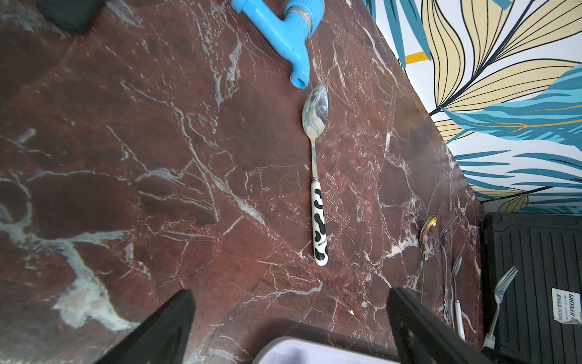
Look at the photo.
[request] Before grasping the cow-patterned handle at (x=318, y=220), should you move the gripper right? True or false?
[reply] true
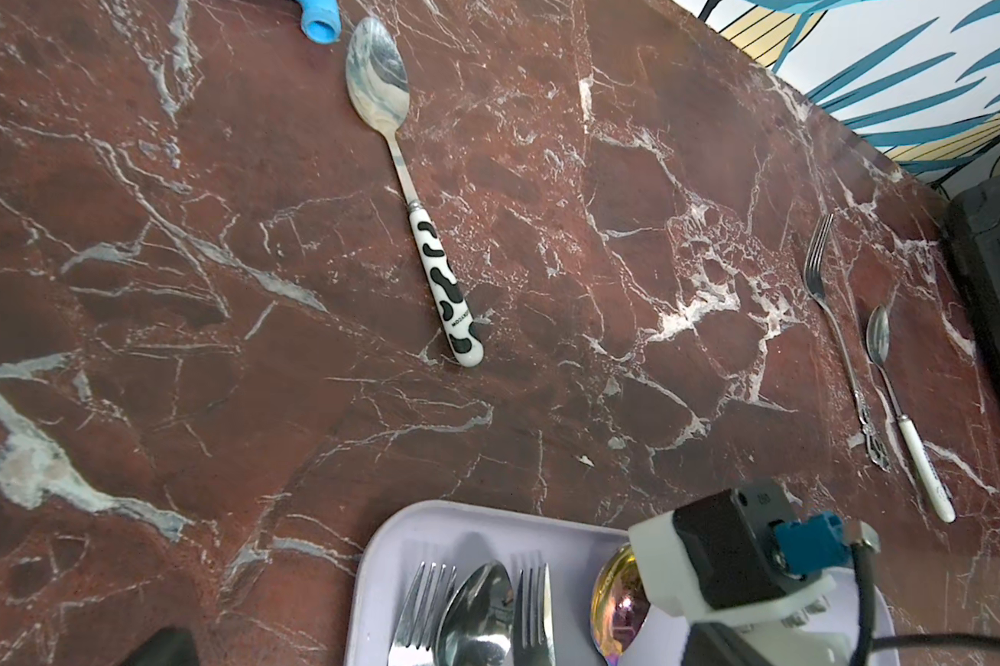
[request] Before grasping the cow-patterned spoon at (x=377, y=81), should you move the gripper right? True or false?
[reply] false
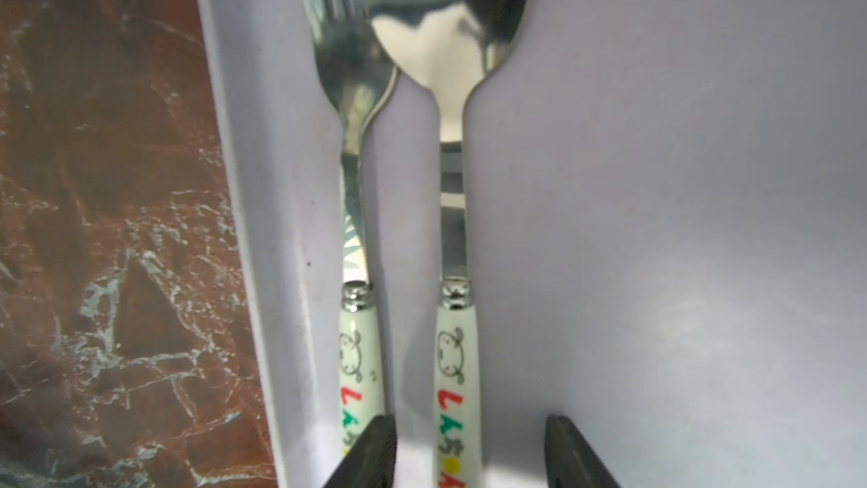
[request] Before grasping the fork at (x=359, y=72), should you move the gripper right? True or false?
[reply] false
